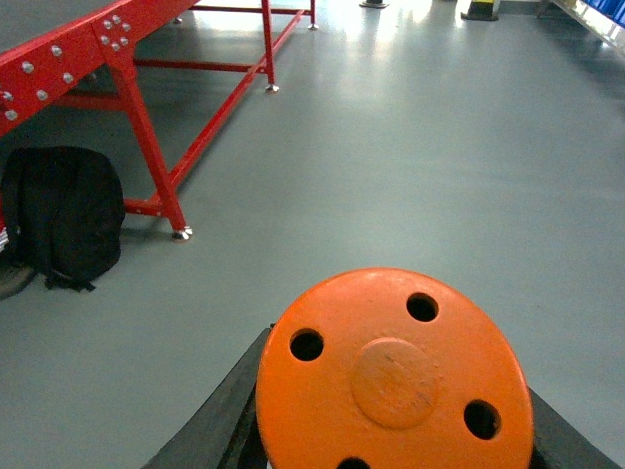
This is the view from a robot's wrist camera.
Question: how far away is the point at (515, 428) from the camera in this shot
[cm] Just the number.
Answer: 6.3

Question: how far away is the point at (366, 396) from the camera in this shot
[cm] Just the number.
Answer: 6.4

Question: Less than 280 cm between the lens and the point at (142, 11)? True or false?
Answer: true

